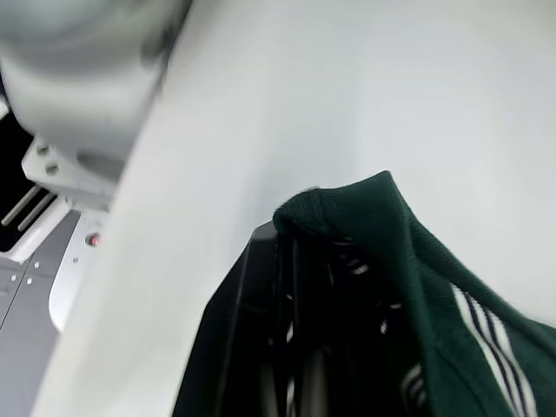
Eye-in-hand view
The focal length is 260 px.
is the spot at (x=533, y=348) more distant from the lens than the spot at (x=317, y=221)
Yes or no?

Yes

Based on this photo, what's the distance between the spot at (x=317, y=221) and the spot at (x=533, y=348) in centimetres?

14 cm

